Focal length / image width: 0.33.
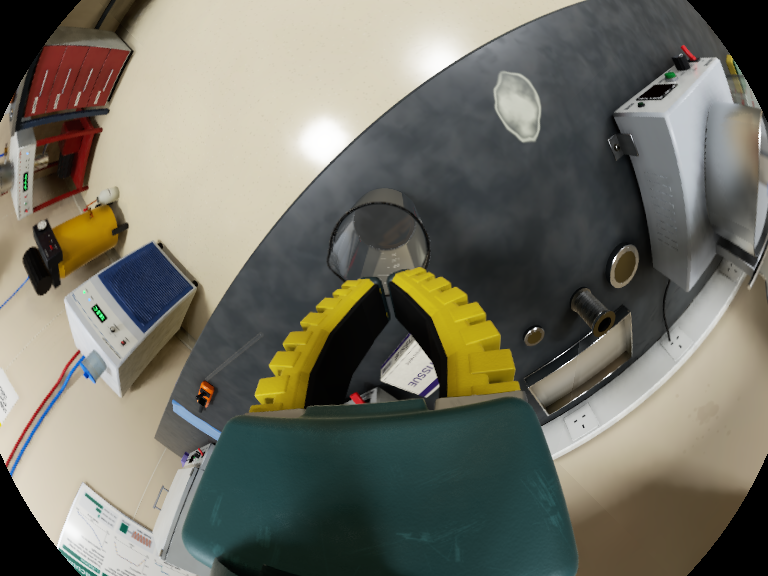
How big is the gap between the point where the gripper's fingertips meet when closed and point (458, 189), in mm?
158

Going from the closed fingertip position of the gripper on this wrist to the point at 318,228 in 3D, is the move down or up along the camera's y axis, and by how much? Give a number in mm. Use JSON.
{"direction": "up", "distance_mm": 70}

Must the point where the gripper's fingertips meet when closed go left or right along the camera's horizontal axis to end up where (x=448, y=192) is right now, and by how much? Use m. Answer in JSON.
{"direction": "right", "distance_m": 0.062}

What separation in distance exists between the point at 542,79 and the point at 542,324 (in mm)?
316

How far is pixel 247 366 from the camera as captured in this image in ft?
1.248

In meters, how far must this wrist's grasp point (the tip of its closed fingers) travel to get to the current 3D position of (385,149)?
0.160

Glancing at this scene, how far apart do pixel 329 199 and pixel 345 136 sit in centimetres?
88.5

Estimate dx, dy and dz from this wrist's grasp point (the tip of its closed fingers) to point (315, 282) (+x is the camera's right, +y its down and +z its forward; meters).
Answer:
(-0.084, -0.012, 0.153)

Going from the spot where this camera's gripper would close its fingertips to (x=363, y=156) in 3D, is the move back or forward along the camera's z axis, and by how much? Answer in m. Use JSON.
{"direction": "forward", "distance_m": 0.082}

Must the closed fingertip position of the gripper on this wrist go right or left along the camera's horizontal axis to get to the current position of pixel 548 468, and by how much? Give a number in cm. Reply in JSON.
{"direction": "right", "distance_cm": 2.5}

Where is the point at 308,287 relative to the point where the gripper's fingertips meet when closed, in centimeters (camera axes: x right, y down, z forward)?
(-9.4, -0.6, 15.7)

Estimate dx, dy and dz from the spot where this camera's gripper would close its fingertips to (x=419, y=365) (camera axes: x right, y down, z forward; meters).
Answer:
(0.043, 0.094, 0.171)

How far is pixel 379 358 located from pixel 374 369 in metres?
0.025

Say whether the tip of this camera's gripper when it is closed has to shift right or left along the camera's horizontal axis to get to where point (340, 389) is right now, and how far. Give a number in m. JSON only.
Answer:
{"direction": "left", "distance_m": 0.021}

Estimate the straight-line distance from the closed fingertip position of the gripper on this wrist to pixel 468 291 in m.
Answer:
0.179

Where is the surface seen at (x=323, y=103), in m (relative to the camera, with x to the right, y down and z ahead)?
(-0.258, -0.787, 0.853)

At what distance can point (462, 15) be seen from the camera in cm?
59.5

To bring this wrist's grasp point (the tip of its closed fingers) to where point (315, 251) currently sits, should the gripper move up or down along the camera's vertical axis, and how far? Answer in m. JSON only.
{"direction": "up", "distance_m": 0.047}

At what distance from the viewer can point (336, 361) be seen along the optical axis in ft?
0.321

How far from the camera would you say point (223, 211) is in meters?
1.096
